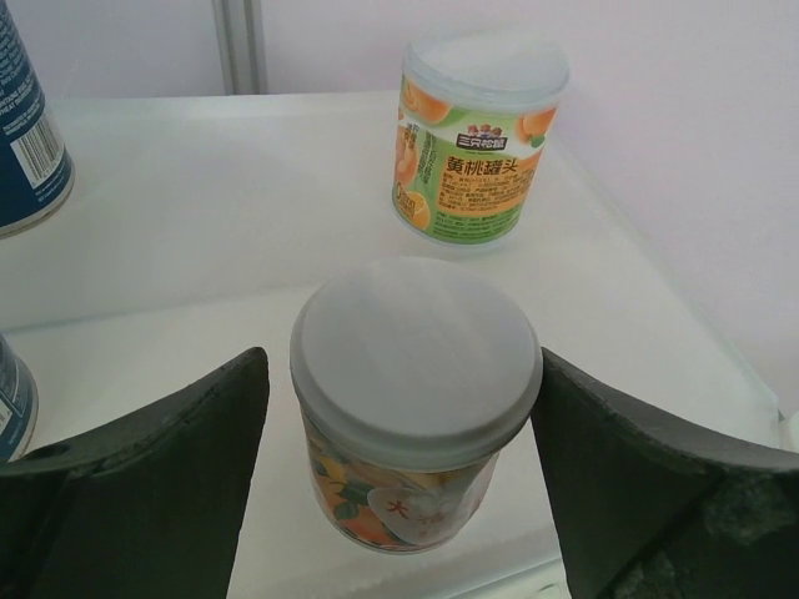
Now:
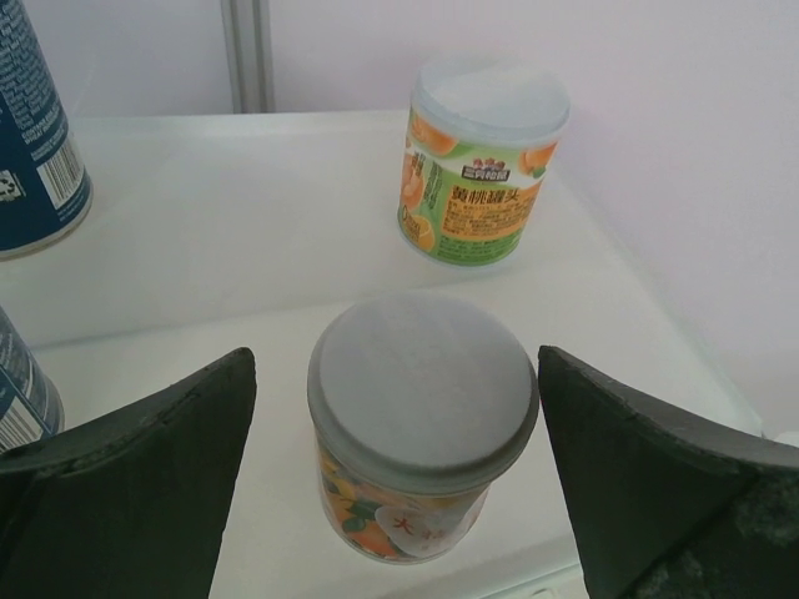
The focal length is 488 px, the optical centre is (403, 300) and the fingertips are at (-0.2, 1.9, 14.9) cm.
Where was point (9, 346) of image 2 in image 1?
out of view
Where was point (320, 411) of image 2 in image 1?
[303, 382]
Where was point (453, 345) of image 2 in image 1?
[449, 311]
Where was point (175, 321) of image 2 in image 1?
[156, 304]
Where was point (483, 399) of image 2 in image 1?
[482, 367]
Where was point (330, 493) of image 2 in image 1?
[319, 477]
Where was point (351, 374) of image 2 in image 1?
[337, 342]
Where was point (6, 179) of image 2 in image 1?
out of view
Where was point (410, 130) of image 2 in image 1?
[402, 100]
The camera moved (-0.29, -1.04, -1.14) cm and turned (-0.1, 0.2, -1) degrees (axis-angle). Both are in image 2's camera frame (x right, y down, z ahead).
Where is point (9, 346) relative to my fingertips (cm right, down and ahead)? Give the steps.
In image 1: out of view, so can't triangulate
Depth by eye ≈ 15.1 cm
Right of the camera ≈ -12.4 cm
Down from the camera ≈ 1.4 cm
Offset = (right, down, depth) − fingertips = (-12.4, 1.4, 15.1) − (-0.2, 1.9, 14.9) = (-12.2, -0.5, 0.2) cm
Would closing now pinch that exact spot? no
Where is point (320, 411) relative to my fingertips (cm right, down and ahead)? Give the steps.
In image 1: (303, 382)
Lens distortion: small
Without the rotation = (303, 382) rotated by (0.1, -0.2, 1) degrees = (300, 379)
Shift in y = 379 − 411 = -32 px
Pixels from centre = 379 − 300 = 79 px
Depth = (focal length × move down − pixels from centre × move ahead) / shift = (488 × (-1.04) − 79 × (-1.14)) / (-32) = (-507.52 − (-90.06)) / (-32) = -417.46 / (-32) = 13.0 cm
Right of the camera = (x − centre x) × depth / focal length = (320 − 403) × 13.0 / 488 = -2.2 cm
Down from the camera = (y − centre y) × depth / focal length = (411 − 300) × 13.0 / 488 = 3.0 cm
Offset = (right, down, depth) − fingertips = (-2.2, 3.0, 13.0) − (-0.2, 1.9, 14.9) = (-2.0, 1.1, -1.9) cm
Would closing now pinch that exact spot? maybe
